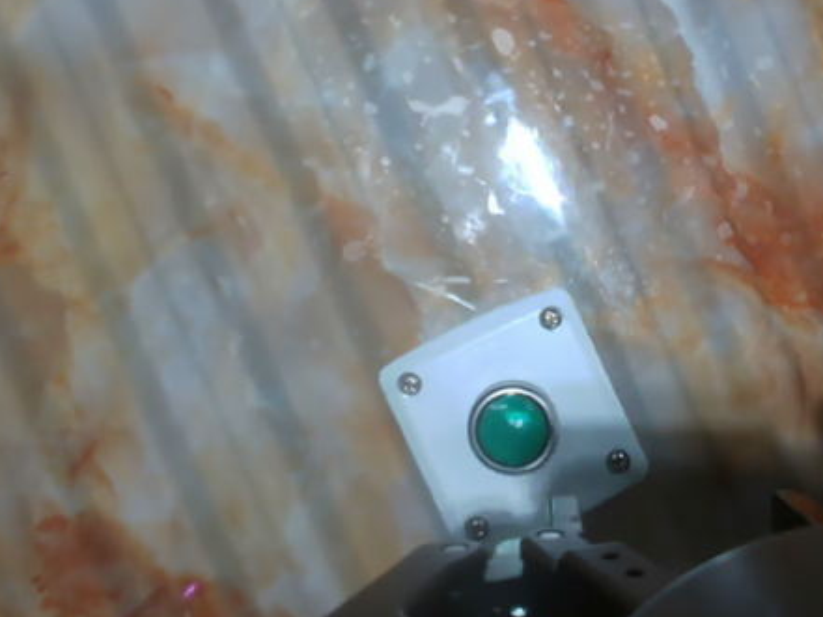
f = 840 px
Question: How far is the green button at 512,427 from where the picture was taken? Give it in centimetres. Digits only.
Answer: 26.9

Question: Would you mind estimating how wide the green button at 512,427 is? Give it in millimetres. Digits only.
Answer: 25

